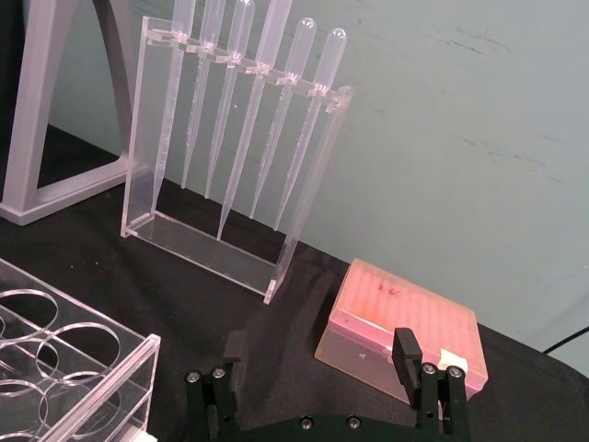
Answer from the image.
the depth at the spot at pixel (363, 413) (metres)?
Approximately 0.266 metres.
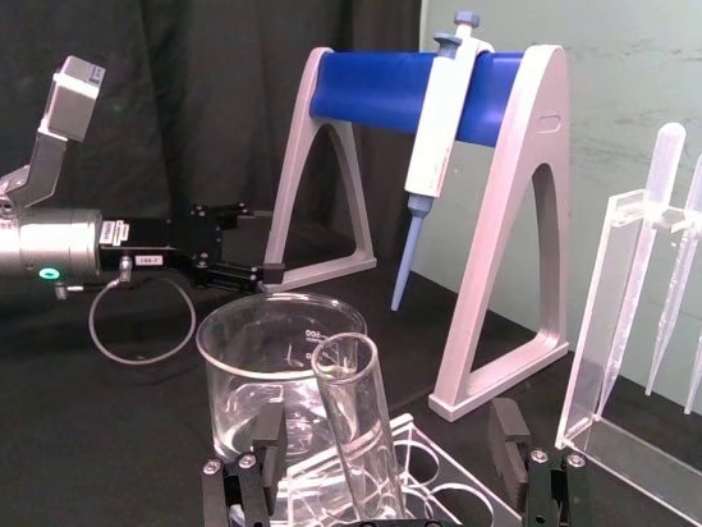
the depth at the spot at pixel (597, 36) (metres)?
Approximately 0.690 metres.
